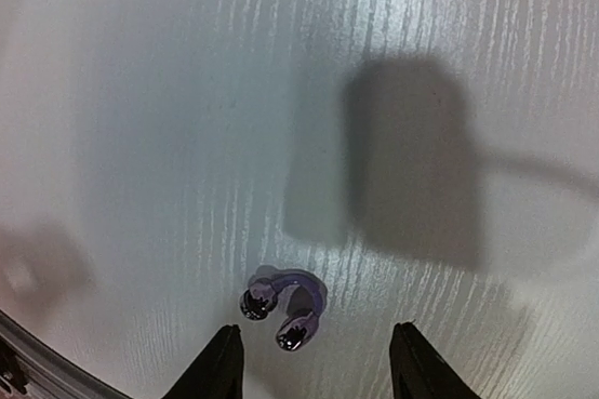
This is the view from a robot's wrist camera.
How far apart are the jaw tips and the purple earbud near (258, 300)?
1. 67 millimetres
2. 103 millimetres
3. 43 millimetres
3
